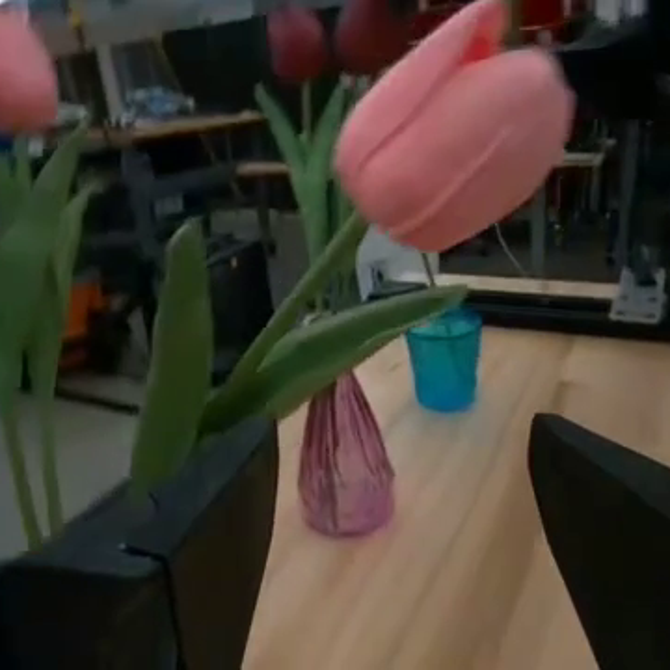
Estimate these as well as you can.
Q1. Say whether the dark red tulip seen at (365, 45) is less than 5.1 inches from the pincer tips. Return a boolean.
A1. false

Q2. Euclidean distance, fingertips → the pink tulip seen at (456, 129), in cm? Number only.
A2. 5.7

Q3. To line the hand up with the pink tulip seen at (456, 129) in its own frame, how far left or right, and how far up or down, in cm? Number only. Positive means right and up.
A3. 0.7, 5.4

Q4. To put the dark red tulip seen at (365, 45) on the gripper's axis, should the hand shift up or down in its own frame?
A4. up

